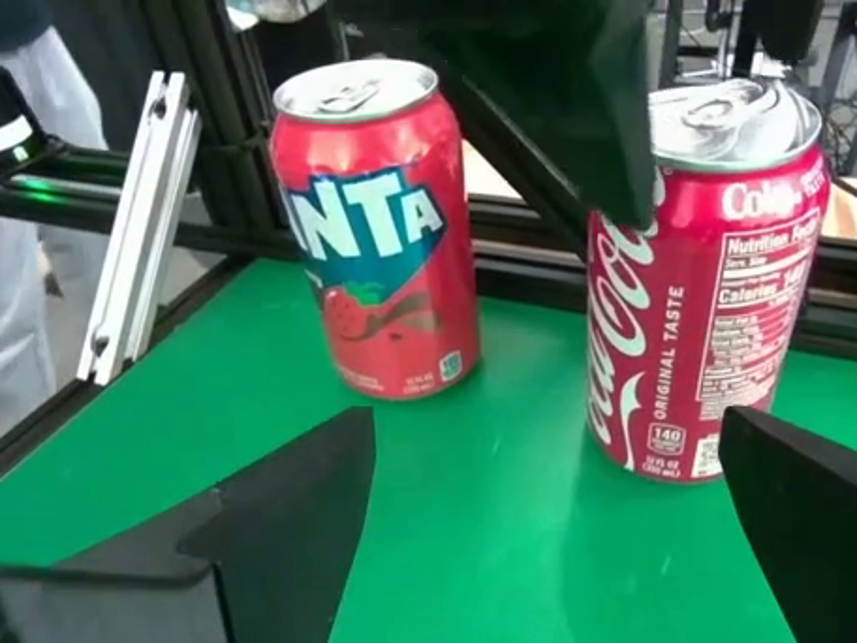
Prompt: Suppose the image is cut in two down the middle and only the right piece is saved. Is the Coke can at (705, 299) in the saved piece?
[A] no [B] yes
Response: [B] yes

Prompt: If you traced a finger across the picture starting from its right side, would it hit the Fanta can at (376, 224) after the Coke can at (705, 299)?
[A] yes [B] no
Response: [A] yes

